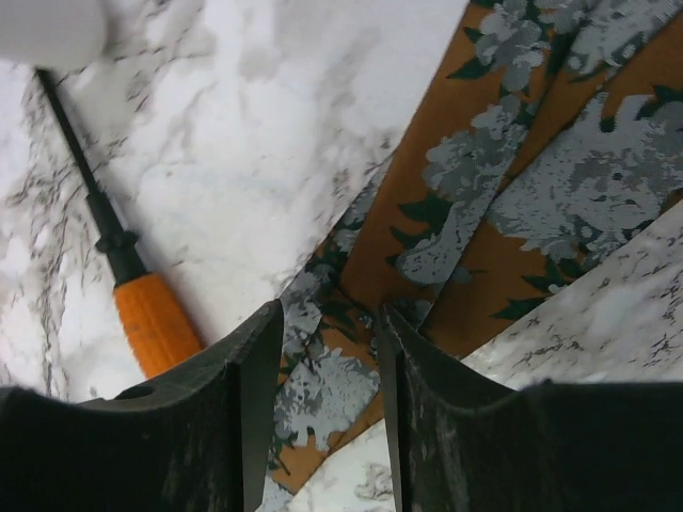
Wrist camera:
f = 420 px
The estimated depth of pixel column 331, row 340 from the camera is 17 centimetres.
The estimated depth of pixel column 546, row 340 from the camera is 14 centimetres.
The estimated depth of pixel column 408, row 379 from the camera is 8 centimetres.
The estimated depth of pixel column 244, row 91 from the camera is 15 centimetres.
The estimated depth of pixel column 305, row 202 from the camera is 16 centimetres.
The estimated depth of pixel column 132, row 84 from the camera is 17 centimetres.
